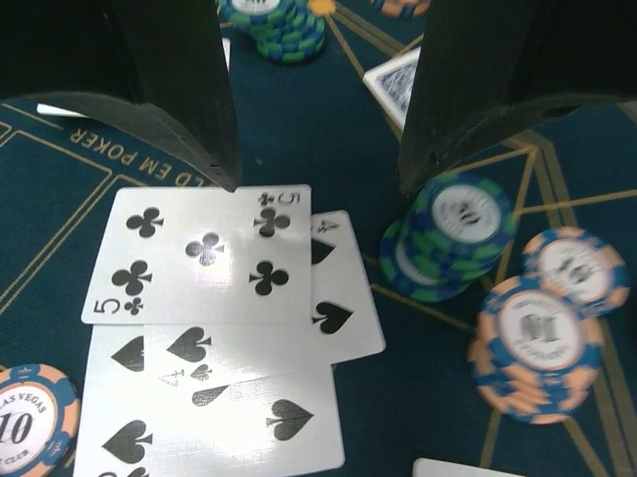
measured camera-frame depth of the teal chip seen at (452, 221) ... 6.1 inches.
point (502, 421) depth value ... 5.3 inches.
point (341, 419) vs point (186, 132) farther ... Point (341, 419).
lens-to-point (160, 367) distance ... 5.6 inches.
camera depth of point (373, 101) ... 8.2 inches.
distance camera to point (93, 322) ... 5.8 inches.
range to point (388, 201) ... 7.0 inches.
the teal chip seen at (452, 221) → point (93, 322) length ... 5.7 inches.
